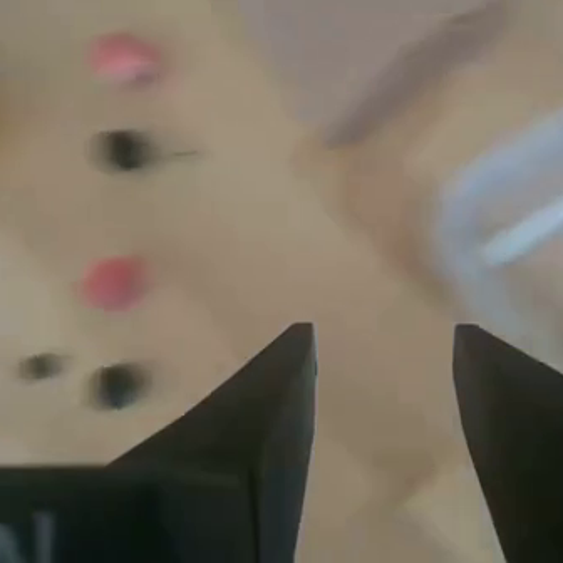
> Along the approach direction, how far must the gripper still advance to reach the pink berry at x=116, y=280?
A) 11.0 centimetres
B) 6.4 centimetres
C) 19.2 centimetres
C
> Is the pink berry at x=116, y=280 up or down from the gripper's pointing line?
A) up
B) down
B
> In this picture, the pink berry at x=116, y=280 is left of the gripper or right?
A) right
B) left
B
